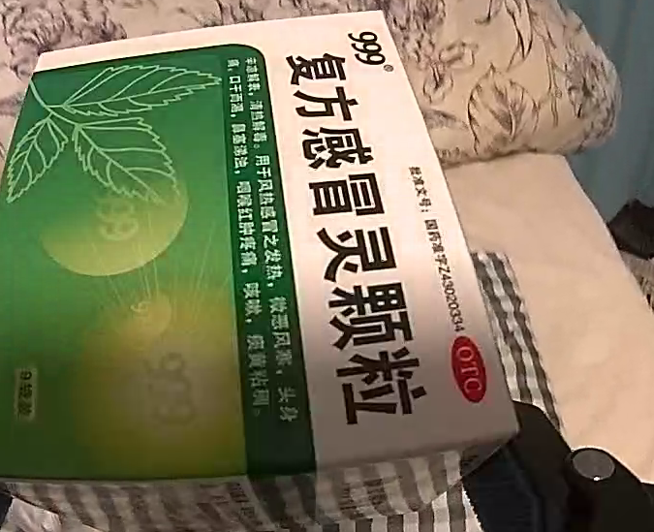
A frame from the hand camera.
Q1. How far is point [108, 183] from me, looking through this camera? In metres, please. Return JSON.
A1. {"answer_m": 0.093}

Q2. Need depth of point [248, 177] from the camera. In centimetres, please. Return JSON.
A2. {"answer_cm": 9.4}

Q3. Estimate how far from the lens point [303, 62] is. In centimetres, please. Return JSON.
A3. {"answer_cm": 10.9}

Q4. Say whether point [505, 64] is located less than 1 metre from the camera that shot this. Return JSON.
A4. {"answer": true}

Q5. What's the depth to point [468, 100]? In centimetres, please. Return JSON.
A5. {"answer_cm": 61.0}

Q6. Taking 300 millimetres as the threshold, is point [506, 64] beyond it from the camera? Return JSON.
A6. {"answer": true}

